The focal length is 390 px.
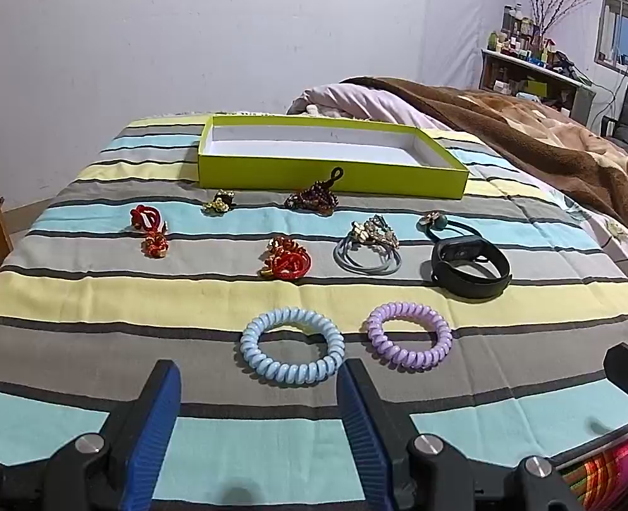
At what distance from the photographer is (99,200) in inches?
12.29

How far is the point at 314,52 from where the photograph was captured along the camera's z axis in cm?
150.8

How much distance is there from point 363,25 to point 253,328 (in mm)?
1774

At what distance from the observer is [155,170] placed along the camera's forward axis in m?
0.379

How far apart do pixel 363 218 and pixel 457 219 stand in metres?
0.100

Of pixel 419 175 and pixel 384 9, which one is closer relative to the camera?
pixel 419 175

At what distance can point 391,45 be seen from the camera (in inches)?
67.62

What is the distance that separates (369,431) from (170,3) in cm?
143.2

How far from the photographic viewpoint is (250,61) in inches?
53.95

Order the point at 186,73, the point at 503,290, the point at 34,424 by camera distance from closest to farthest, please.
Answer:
1. the point at 34,424
2. the point at 503,290
3. the point at 186,73

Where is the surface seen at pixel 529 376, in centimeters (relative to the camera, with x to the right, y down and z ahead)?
(13.4, 7.1, 20.4)

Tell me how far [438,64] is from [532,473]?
2323mm

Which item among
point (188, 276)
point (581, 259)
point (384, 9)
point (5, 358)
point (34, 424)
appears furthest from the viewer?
point (384, 9)

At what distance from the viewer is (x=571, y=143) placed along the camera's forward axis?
1.011 meters

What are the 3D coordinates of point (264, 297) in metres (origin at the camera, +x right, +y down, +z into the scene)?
(-0.030, 0.026, 0.237)

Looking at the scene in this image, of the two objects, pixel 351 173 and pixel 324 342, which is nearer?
pixel 324 342

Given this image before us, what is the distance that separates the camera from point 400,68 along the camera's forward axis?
72.13 inches

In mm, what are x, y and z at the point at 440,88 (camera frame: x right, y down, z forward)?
(382, -481, 1026)

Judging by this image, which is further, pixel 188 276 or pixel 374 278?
pixel 374 278

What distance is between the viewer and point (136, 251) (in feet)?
0.858

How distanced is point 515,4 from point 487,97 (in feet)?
6.253

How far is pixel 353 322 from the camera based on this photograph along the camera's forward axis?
0.756ft

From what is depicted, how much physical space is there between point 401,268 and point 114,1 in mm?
1293
